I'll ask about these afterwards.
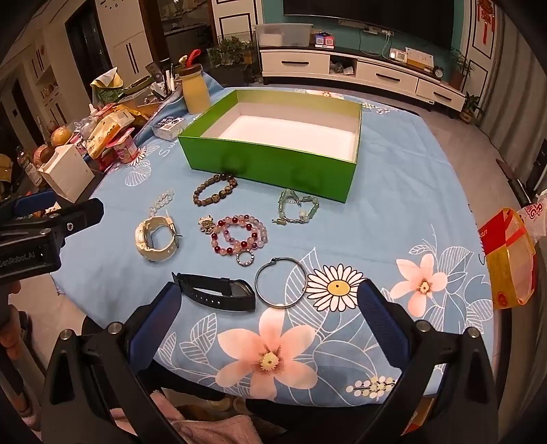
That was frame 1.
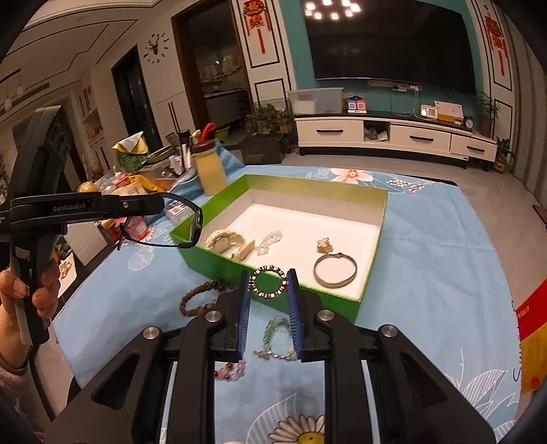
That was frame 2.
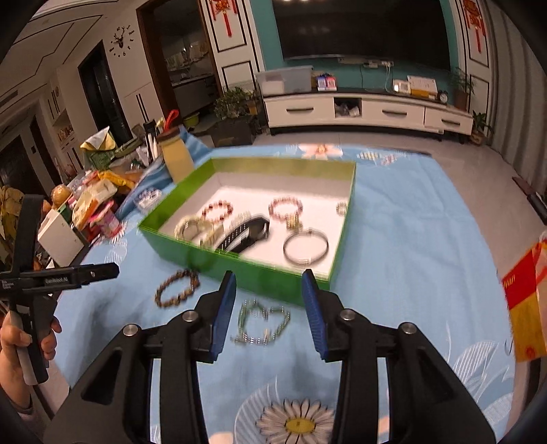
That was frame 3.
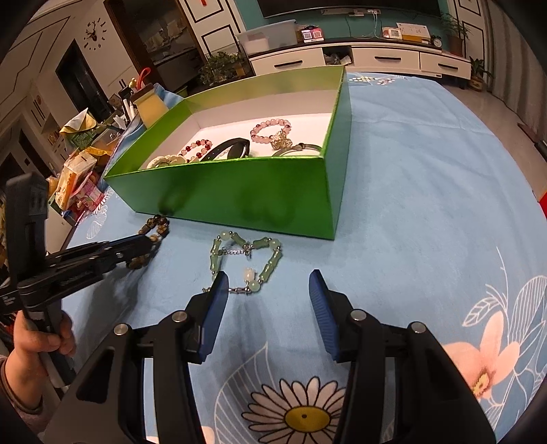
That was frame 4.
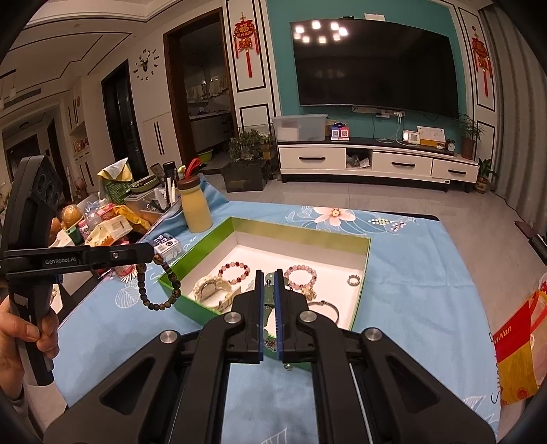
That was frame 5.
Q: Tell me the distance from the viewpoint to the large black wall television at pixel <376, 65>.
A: 53.5 inches
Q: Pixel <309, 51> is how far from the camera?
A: 58.4 inches
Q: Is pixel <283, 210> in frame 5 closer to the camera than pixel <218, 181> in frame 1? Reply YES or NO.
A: NO
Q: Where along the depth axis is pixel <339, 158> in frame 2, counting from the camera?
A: 69.5 inches
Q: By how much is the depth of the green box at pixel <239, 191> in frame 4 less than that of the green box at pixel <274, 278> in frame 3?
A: 2.1 inches
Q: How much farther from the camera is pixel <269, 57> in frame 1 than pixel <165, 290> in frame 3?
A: 45.9 inches
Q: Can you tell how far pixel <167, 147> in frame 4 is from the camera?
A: 11.9 inches
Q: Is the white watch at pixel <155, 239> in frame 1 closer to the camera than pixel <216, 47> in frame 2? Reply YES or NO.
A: YES
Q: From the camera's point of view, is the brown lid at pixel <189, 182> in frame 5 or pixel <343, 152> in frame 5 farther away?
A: pixel <343, 152> in frame 5
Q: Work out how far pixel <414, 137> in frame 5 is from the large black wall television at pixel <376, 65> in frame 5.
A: 30.8 inches
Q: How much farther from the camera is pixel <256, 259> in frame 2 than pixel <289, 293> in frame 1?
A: 3.7 inches
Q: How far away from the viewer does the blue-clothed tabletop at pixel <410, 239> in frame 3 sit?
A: 10.0 inches
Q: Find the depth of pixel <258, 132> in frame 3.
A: 76.9 inches
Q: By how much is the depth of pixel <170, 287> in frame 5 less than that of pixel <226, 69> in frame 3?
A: 57.0 inches
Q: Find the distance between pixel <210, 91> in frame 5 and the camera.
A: 138.7 inches
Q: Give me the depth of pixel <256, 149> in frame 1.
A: 10.7 inches
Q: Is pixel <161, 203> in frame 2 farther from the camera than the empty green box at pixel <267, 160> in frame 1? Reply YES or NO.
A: NO
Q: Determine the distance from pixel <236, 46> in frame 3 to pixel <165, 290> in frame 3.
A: 87.9 inches
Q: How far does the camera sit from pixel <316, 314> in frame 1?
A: 8.2 inches
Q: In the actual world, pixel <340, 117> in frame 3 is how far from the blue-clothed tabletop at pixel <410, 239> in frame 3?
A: 66.0 inches
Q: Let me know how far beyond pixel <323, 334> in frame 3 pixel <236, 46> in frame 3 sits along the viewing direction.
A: 57.0 inches
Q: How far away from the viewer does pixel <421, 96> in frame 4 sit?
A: 9.8 inches
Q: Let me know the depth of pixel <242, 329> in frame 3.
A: 8.3 inches
